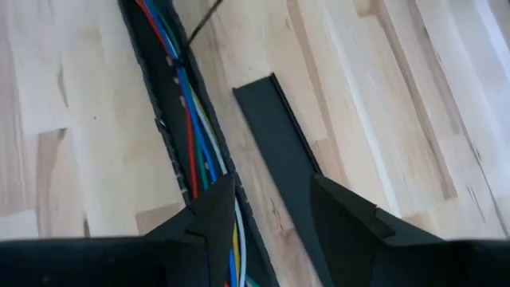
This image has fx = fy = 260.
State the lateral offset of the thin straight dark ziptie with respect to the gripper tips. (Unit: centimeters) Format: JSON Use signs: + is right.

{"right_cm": -6.4}

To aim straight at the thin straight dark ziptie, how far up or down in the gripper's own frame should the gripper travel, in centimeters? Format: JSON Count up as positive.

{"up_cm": 8.8}

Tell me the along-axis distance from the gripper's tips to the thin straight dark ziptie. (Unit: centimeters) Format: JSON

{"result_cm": 24.6}

